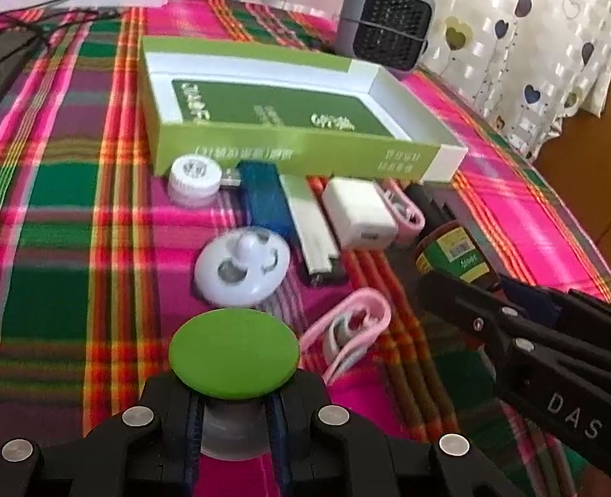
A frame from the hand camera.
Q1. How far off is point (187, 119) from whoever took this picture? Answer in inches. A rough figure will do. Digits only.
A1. 10

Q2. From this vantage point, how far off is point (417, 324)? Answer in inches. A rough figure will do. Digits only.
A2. 8

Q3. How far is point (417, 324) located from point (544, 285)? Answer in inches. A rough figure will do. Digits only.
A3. 6

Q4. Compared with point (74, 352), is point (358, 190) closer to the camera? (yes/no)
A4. no

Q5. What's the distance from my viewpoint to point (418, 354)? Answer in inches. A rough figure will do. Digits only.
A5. 7

